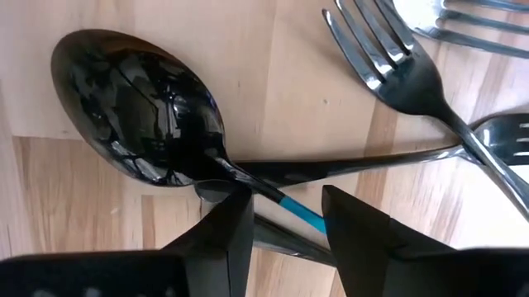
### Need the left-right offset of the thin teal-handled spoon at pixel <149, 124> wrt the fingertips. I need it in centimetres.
left by 4.6 centimetres

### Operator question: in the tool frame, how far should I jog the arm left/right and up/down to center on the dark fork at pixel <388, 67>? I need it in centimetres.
right by 3.4 centimetres / up by 4.9 centimetres

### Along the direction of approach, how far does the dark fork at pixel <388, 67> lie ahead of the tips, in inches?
0.3 inches

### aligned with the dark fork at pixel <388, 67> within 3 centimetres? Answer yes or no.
no

